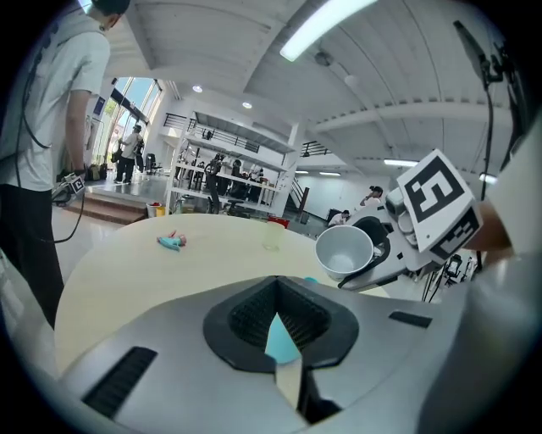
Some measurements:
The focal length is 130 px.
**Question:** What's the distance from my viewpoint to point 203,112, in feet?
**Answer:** I'd estimate 4.6 ft.

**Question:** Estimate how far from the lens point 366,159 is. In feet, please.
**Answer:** Approximately 11.0 ft.

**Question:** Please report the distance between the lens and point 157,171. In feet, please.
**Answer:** The camera is 17.4 ft from point 157,171.

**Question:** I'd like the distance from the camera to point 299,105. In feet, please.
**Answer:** It's roughly 7.1 ft from the lens.

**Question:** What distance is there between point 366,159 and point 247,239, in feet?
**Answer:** The distance is about 15.0 ft.

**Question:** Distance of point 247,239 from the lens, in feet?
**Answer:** About 1.8 ft from the camera.

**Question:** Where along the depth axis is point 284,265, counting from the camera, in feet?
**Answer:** Point 284,265 sits about 1.4 ft away.

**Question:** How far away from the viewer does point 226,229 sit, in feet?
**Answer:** About 1.9 ft from the camera.

